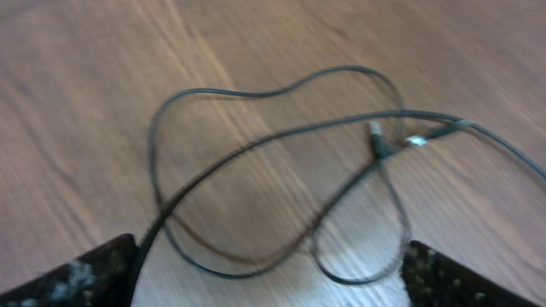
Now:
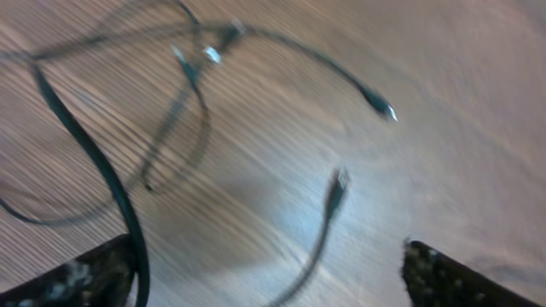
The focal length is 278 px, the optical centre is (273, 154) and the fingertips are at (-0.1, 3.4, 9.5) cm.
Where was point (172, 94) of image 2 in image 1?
[354, 167]
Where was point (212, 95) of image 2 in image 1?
[395, 180]
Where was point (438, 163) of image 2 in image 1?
out of view
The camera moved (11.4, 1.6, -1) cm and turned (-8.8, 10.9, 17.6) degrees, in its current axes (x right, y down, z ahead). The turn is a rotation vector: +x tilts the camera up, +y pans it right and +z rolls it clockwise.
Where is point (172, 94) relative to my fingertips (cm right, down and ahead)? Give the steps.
Same point in image 1: (354, 167)
Lens distortion: small
With the camera's turn undone = (354, 167) rotated by (8.8, -10.9, -17.6) degrees = (294, 108)
Shift in x = 294 - 172 = 122 px
Pixels from centre = 294 - 273 = 21 px
Depth = (focal length × move right - pixels from centre × move ahead) / shift = (278 × 11.4 - 21 × (-1)) / 122 = (3169.2 - (-21)) / 122 = 3190.2 / 122 = 26.1 cm
Right of the camera = (x - centre x) × depth / focal length = (172 - 273) × 26.1 / 278 = -9.5 cm
Down from the camera = (y - centre y) × depth / focal length = (94 - 154) × 26.1 / 278 = -5.6 cm
Offset = (right, down, depth) - fingertips = (-9.5, -5.6, 26.1) - (-0.1, 3.4, 9.5) = (-9.4, -9.0, 16.6) cm
Is that point where the fingertips would close? no
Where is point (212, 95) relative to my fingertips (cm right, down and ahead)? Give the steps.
Same point in image 1: (395, 180)
Lens distortion: small
With the camera's turn undone = (395, 180) rotated by (8.8, -10.9, -17.6) degrees = (333, 109)
Shift in x = 333 - 212 = 121 px
Pixels from centre = 333 - 273 = 60 px
Depth = (focal length × move right - pixels from centre × move ahead) / shift = (278 × 11.4 - 60 × (-1)) / 121 = (3169.2 - (-60)) / 121 = 3229.2 / 121 = 26.7 cm
Right of the camera ≈ -6.0 cm
Down from the camera ≈ -5.6 cm
Offset = (right, down, depth) - fingertips = (-6.0, -5.6, 26.7) - (-0.1, 3.4, 9.5) = (-5.9, -9.0, 17.2) cm
Is that point where the fingertips would close? no
